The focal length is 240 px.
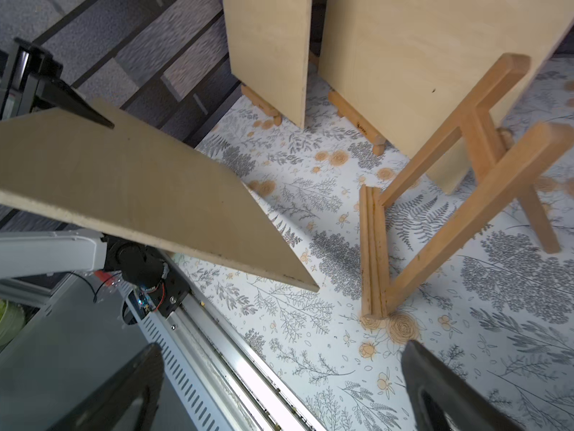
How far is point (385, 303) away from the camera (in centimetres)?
31.0

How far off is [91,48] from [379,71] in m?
0.634

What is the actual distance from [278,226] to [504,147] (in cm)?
35.4

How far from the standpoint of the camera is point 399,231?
0.400 metres

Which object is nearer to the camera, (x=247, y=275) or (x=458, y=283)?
(x=458, y=283)

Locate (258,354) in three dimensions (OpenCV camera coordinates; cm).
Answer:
(-4.5, 20.4, 37.6)

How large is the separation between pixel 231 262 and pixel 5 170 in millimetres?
151

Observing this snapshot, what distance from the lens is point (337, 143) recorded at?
1.794ft

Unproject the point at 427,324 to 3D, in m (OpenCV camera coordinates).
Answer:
(0.185, 0.134, 0.323)

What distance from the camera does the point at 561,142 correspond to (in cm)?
14.4

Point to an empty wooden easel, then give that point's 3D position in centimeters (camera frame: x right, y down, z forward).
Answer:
(483, 147), at (15.3, -4.9, 19.3)

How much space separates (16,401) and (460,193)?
93.7cm

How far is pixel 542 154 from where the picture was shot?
150 millimetres

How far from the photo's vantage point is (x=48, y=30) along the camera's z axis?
0.486 m

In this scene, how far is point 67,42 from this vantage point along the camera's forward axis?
0.509 m

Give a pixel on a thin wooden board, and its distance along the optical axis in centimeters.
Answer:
(118, 194), 19.0 centimeters

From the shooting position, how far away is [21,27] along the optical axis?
1.503 ft

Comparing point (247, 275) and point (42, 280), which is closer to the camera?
point (247, 275)

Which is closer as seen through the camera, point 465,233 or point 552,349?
point 465,233
